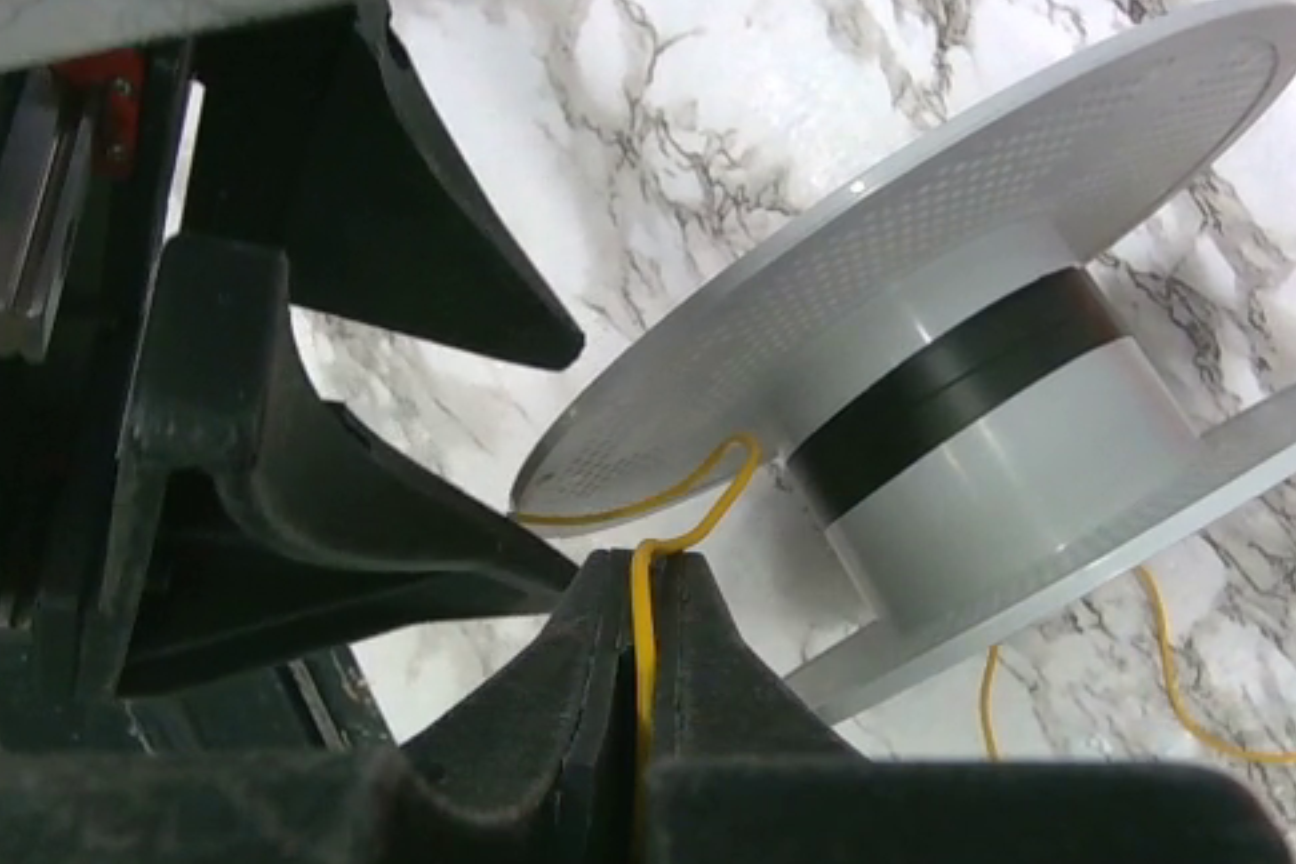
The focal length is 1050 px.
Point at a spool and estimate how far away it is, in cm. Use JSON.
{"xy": [921, 345], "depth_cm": 20.6}
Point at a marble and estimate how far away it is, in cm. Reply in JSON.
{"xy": [708, 4], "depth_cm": 37.1}
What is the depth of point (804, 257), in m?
0.160
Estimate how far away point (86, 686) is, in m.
0.152
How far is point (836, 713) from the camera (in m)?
0.157
